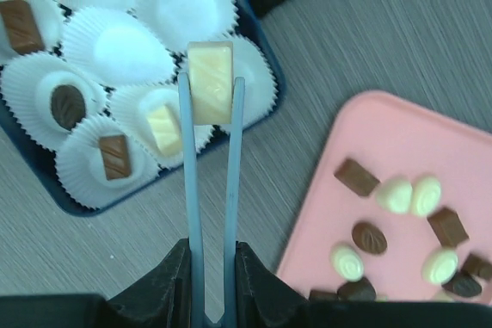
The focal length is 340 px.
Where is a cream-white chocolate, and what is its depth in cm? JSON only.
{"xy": [209, 58], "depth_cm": 14.4}
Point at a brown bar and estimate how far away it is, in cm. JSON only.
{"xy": [18, 19], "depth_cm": 24.4}
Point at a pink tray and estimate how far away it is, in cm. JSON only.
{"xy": [395, 137], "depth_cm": 29.6}
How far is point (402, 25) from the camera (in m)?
0.278
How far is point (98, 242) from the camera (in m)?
0.301
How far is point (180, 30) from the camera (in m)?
0.254
